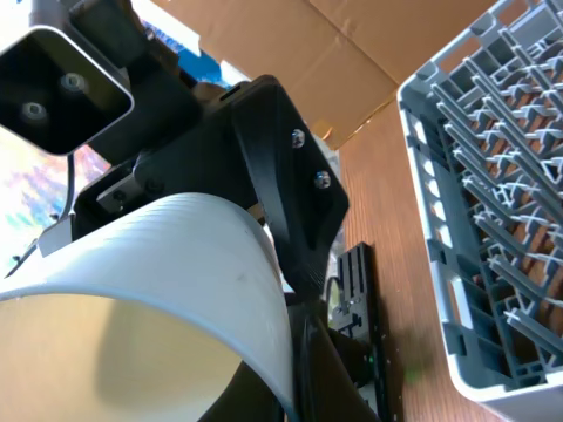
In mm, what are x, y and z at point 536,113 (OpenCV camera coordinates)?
(325, -125, 474)

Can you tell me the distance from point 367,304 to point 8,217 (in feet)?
3.975

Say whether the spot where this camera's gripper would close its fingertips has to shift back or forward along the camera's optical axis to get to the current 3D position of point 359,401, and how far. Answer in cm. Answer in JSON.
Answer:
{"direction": "back", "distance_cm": 3.7}

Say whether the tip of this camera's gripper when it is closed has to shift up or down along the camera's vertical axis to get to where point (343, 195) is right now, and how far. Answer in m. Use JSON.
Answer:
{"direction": "up", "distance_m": 0.041}

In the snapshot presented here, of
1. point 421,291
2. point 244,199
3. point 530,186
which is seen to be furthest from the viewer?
point 421,291

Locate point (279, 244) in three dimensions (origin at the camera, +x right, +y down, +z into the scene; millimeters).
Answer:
(0, 10, 115)

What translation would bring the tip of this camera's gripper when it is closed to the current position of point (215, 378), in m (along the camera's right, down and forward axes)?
(-0.021, 0.015, 0.018)

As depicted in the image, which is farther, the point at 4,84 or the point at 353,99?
the point at 353,99

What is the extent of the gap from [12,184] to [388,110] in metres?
1.158

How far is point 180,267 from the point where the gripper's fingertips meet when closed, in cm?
4.0

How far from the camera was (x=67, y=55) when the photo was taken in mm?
126

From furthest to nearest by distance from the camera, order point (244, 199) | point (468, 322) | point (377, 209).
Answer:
point (377, 209) → point (468, 322) → point (244, 199)

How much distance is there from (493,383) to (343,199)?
270 millimetres

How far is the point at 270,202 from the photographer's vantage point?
121mm

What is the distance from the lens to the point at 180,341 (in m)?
0.118

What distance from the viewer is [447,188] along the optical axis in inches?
19.49

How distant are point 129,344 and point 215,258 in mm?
56

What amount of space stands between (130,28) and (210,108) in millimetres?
41

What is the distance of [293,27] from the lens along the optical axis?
2.463 feet

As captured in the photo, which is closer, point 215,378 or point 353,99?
point 215,378

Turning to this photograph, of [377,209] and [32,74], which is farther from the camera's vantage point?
[377,209]

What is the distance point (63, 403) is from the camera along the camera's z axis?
0.097 meters

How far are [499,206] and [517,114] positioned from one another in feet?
0.498

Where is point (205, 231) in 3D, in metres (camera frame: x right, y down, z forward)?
(-0.018, 0.005, 0.094)

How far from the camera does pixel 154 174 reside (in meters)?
0.163

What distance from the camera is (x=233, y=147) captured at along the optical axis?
15.8cm

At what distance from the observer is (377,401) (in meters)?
0.450
